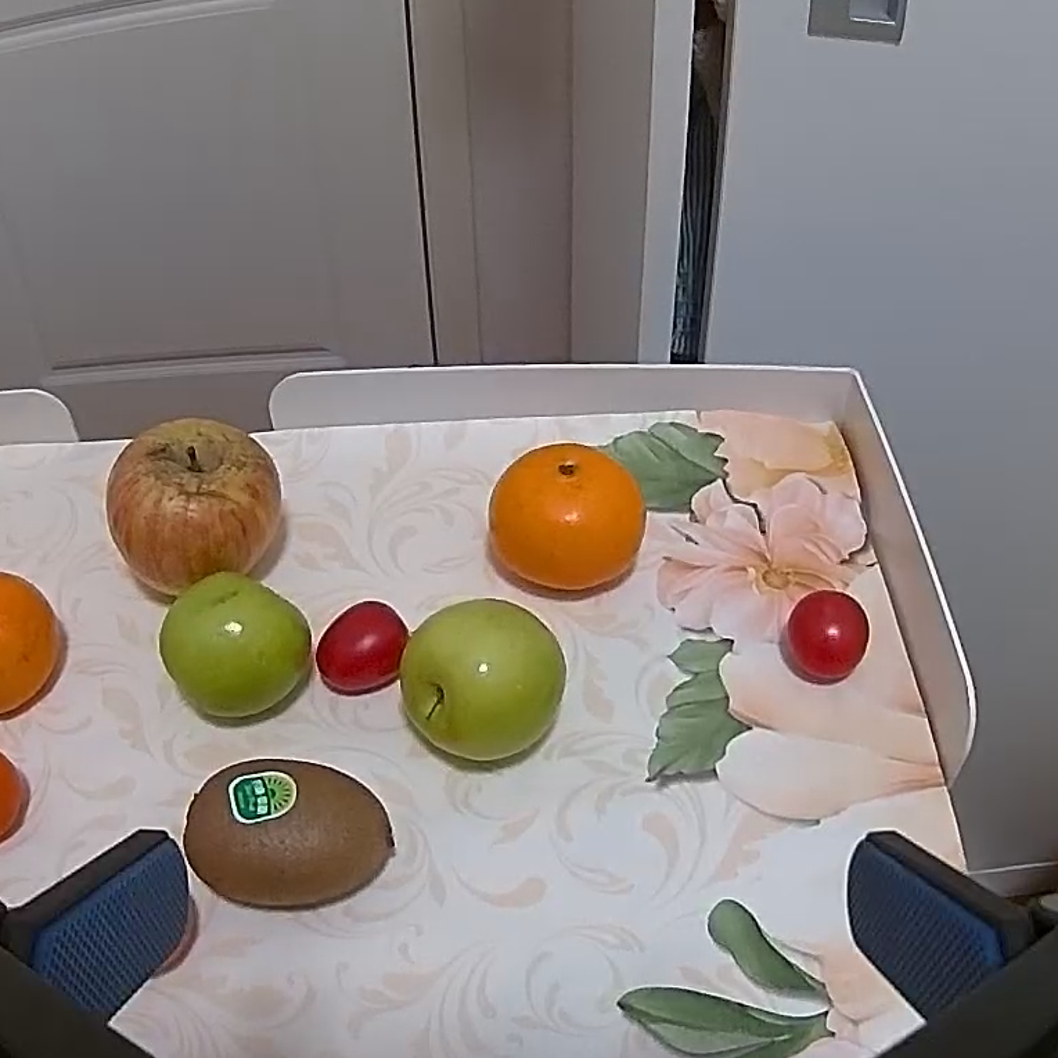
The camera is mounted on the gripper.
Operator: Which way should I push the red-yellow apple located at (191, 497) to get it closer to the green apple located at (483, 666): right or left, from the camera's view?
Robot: right
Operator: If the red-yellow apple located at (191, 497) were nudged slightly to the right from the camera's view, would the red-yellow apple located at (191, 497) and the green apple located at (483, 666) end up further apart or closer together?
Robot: closer together
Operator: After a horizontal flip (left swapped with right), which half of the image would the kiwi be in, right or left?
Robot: right
